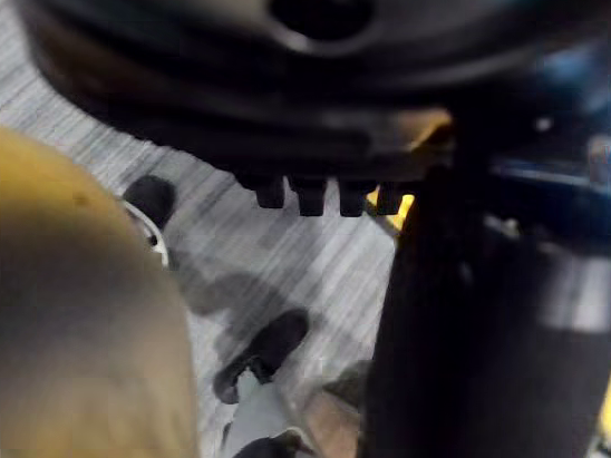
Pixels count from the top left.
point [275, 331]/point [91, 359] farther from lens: point [275, 331]
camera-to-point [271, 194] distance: 12 cm
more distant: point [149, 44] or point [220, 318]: point [220, 318]
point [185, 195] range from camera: 58 cm
